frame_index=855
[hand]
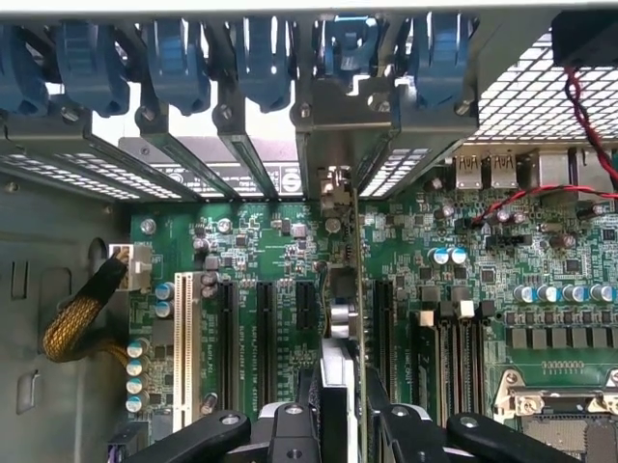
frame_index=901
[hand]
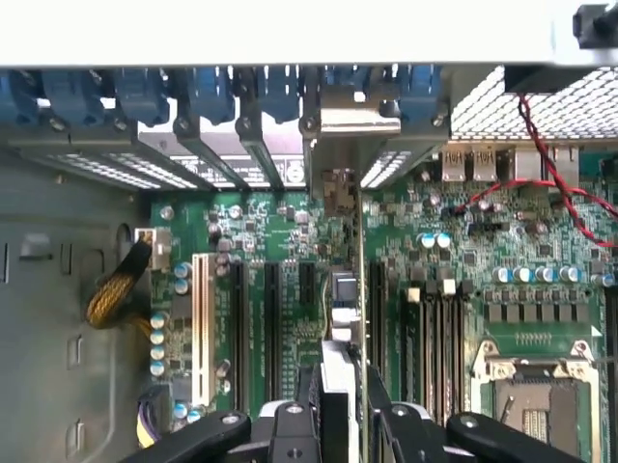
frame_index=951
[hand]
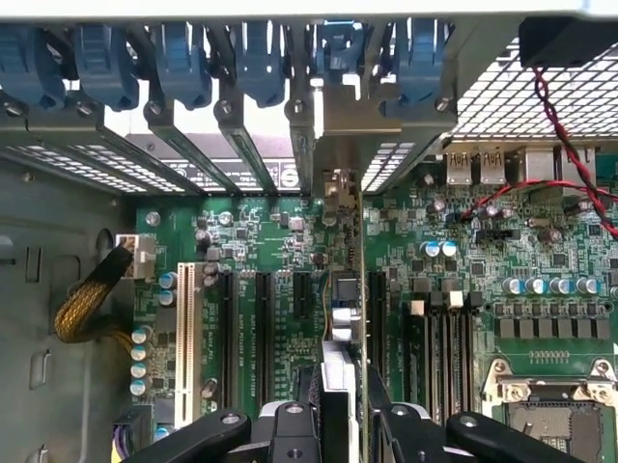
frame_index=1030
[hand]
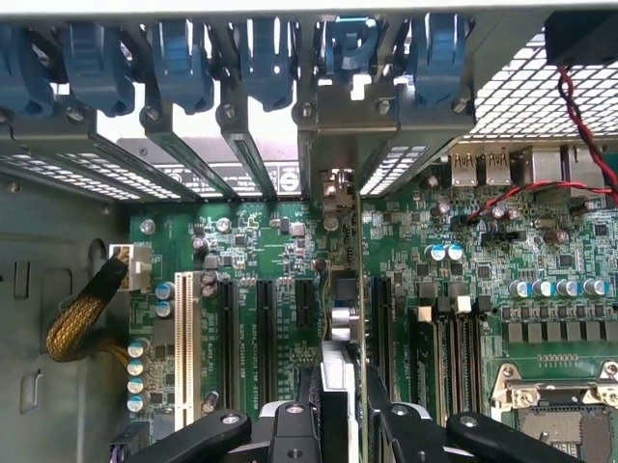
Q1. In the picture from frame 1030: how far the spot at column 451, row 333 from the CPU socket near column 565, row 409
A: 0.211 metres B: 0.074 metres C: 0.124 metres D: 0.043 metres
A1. B

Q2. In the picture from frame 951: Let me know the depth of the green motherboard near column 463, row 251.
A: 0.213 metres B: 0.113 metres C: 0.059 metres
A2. A

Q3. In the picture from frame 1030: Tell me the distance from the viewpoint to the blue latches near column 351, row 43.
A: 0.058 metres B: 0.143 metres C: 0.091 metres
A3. C

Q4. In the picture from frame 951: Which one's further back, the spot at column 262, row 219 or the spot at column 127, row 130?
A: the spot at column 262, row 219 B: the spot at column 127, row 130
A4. A

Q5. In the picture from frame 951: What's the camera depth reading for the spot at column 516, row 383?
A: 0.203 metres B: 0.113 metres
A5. A

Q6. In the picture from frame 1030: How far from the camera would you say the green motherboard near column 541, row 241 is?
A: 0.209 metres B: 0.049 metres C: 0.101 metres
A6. A

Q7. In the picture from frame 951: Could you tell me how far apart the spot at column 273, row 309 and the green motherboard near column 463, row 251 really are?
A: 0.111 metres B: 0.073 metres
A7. A

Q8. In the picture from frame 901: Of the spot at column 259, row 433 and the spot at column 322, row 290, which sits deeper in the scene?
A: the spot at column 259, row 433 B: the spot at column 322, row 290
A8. B

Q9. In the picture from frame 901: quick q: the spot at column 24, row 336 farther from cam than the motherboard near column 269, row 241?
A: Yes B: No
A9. B

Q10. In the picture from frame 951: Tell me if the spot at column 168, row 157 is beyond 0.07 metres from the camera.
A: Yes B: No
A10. A

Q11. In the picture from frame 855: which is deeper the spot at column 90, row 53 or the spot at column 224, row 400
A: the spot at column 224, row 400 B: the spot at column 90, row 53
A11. A

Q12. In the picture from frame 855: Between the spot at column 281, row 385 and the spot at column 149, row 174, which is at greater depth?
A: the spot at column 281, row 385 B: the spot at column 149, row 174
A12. A

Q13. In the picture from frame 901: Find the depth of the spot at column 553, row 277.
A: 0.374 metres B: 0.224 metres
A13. B

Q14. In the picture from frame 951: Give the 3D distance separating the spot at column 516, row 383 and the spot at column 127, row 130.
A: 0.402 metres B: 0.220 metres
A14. B

